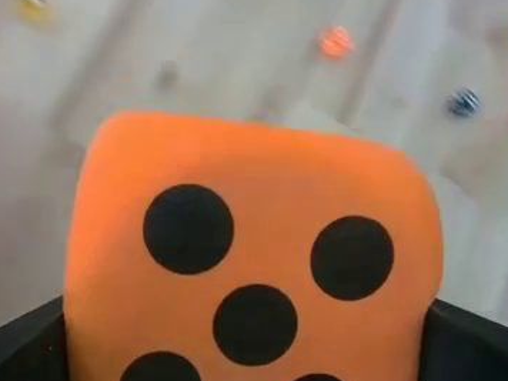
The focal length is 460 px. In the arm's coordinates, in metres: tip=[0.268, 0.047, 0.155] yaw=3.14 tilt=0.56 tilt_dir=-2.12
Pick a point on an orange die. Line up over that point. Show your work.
Orange die: pixel (251, 283)
Where the gripper would land: (246, 310)
Gap right in the image ≈ -0.007 m
Gap up in the image ≈ 0.007 m
Image right, in the arm's axes = (cos(yaw), sin(yaw)) = (cos(3.14), sin(3.14)) = (-1.000, 0.002)
Image up, in the arm's axes = (-sin(yaw), cos(yaw)) = (-0.002, -1.000)
Move = gap right * image right + gap up * image up = -0.007 * (-1.000, 0.002) + 0.007 * (-0.002, -1.000) = (0.007, -0.007) m
Target = tip + move = (0.268, 0.047) + (0.007, -0.007) = (0.275, 0.040) m
Length of the move = sqrt(0.007^2 + (-0.007)^2) = 0.010 m
Lined up to begin with (within 0.02 m)? 0.010 < 0.02, so yes
